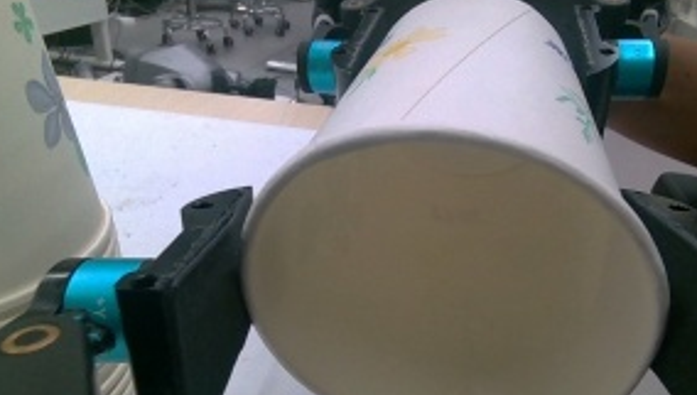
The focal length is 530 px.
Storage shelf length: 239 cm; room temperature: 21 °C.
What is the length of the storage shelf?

239 cm

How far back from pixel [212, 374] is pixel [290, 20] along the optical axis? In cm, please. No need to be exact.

351cm

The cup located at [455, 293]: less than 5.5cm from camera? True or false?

False

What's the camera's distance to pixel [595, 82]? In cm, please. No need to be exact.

12cm

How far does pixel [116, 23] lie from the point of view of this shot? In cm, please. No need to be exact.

303cm

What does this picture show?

Black and teal gripper fingers hold a white paper cup with a floral pattern above a white table, with a stack of similar cups on the left and office chair bases in the background.

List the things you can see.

Paper cups, gripper fingers, white table, chair bases, part of an arm

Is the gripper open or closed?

Closed around something

